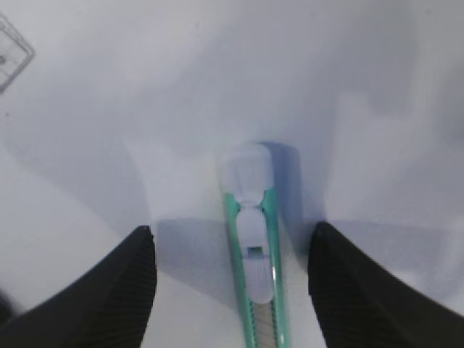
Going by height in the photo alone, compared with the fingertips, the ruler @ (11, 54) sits higher.
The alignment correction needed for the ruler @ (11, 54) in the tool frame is 66 mm left and 57 mm up.
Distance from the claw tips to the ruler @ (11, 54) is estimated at 89 mm.
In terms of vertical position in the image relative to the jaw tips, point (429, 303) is further down.
